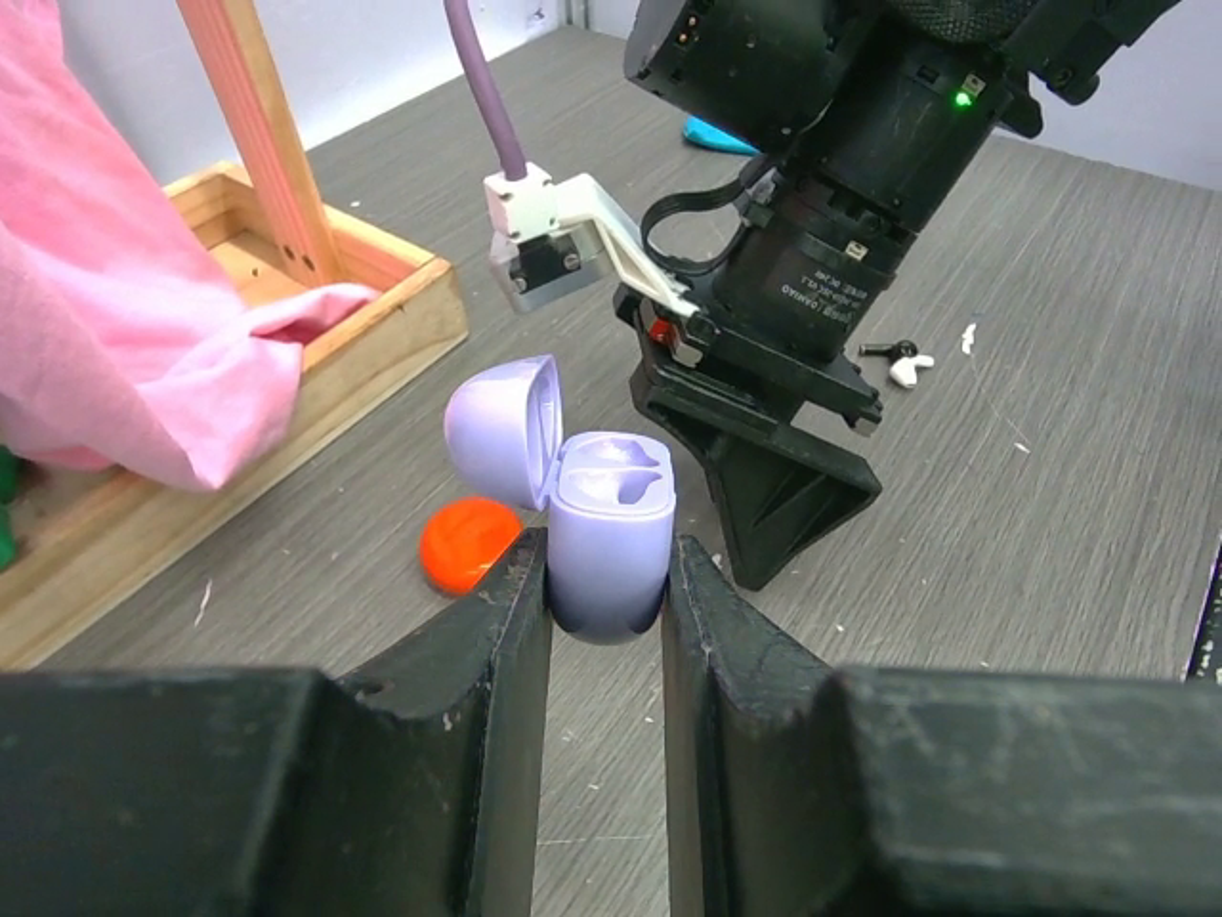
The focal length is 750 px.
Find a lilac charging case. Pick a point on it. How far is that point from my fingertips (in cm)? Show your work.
Where the fingertips would meet: pixel (600, 547), depth ≈ 14.9 cm
Lilac charging case: pixel (604, 486), depth ≈ 12.2 cm
Ahead = object depth − fingertip depth = 12.2 − 14.9 = -2.7 cm
Right of the fingertips ≈ 0.1 cm
Down from the fingertips ≈ -1.3 cm
Distance = √(ahead² + right² + down²) = √((-2.7)² + 0.1² + (-1.3)²) = 3.0 cm
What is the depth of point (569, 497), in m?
0.12
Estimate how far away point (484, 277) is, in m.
0.51
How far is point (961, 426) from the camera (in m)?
0.41
